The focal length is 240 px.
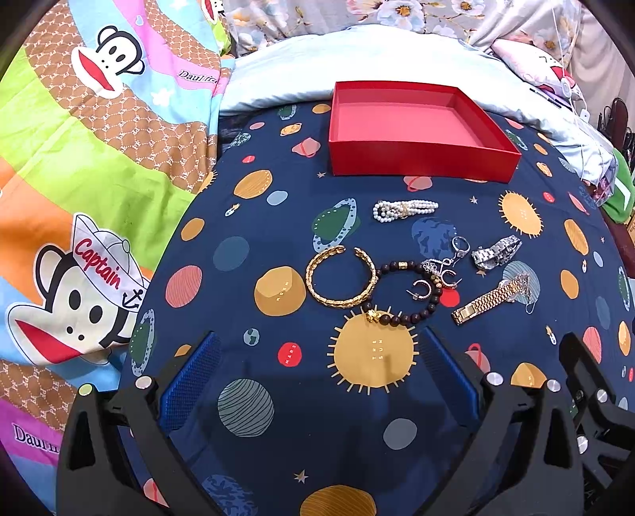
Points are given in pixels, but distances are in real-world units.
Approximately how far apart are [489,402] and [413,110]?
45.3 centimetres

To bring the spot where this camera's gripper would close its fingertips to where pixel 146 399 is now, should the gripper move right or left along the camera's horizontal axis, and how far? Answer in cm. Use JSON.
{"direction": "left", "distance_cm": 5.5}

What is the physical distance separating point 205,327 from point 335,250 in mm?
138

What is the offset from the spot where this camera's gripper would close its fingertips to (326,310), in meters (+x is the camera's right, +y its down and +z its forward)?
(0.007, 0.007, 0.063)

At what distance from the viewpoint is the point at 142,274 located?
280mm

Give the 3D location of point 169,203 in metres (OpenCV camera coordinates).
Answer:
(-0.236, -0.088, 0.331)

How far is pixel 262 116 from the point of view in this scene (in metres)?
0.423

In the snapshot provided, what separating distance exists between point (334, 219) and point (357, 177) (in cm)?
7.0

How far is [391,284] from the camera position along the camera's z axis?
199 mm

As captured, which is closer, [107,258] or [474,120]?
[107,258]

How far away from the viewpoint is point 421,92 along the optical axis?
0.351 m

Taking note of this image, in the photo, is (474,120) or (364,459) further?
(474,120)

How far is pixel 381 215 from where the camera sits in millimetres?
237

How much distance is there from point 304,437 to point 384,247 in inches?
6.79

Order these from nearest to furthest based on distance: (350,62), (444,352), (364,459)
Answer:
(444,352) → (364,459) → (350,62)

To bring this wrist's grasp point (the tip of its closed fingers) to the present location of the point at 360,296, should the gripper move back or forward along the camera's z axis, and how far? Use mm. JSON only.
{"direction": "forward", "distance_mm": 57}

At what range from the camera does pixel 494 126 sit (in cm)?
24.3

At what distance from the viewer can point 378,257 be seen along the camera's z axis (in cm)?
21.3

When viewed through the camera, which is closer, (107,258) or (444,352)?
(444,352)

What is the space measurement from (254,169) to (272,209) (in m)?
0.092

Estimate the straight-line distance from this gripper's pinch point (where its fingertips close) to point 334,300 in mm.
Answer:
64

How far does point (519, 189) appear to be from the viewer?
0.231 metres

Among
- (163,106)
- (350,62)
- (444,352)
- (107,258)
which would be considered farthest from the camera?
(350,62)

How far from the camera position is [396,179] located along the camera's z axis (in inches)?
10.35

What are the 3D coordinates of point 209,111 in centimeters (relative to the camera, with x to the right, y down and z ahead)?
(-22.2, -30.1, 39.9)

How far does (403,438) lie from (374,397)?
0.132ft

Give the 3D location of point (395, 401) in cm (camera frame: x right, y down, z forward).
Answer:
(5.6, 10.3, 14.7)
